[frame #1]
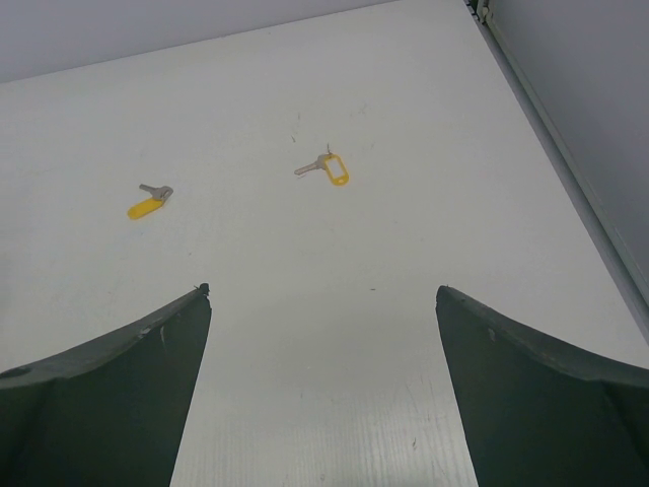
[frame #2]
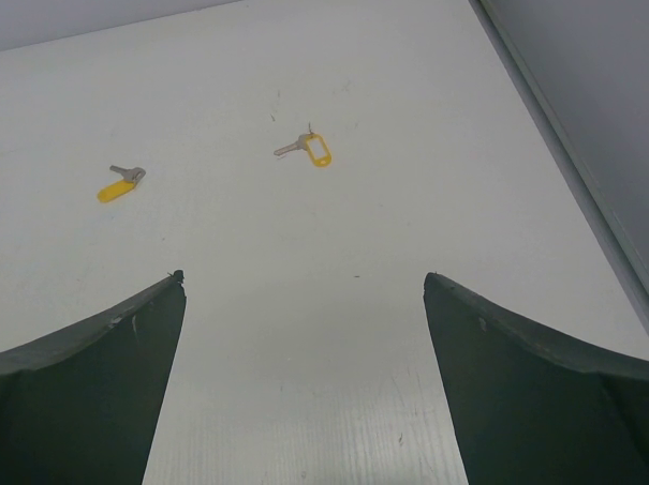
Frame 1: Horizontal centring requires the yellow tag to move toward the right.
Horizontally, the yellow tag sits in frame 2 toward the left.
